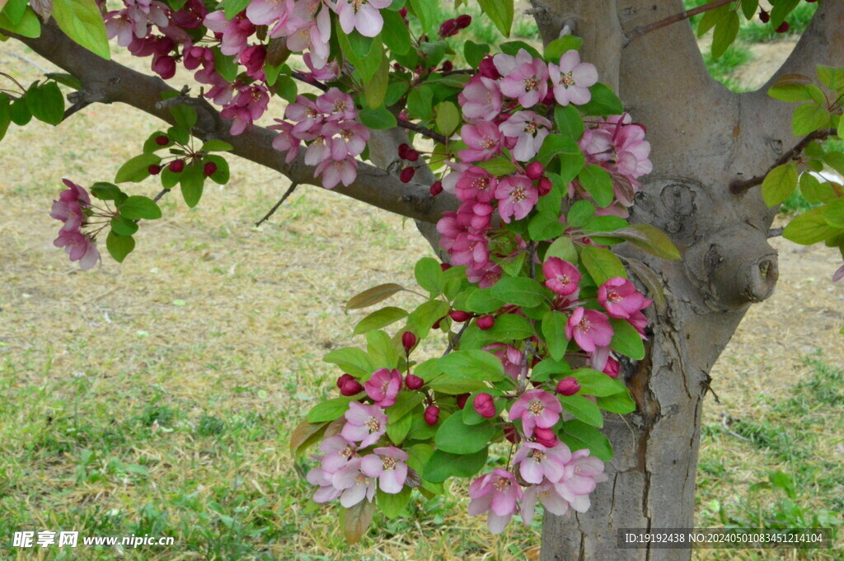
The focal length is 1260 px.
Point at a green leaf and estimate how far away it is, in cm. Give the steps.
Position in the image: (453, 464)
Endpoints: (423, 471), (485, 458)
Apparent size = sqrt((485 - 423)^2 + (471 - 458)^2) = 63 px
True size ≈ 4.2 cm
Depth = focal length * true size / apparent size = 1260 * 4.2 / 63 = 84.0 cm
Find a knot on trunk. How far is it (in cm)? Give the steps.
Position in the image: (733, 268)
Endpoints: (687, 271), (776, 264)
Apparent size = sqrt((776 - 687)^2 + (271 - 264)^2) = 89 px
True size ≈ 7.3 cm
Depth = focal length * true size / apparent size = 1260 * 7.3 / 89 = 103.3 cm
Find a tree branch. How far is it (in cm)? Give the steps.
Position in the image: (211, 125)
Endpoints: (15, 37), (437, 216)
Apparent size = sqrt((437 - 15)^2 + (216 - 37)^2) = 458 px
True size ≈ 38.5 cm
Depth = focal length * true size / apparent size = 1260 * 38.5 / 458 = 105.9 cm
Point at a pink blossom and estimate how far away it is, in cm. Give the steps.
Position in the image: (494, 497)
Endpoints: (492, 532), (498, 467)
Apparent size = sqrt((498 - 492)^2 + (532 - 467)^2) = 65 px
True size ≈ 4.3 cm
Depth = focal length * true size / apparent size = 1260 * 4.3 / 65 = 83.4 cm
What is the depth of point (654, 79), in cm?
109.1
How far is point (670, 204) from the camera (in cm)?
108.4
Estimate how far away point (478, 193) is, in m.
0.894
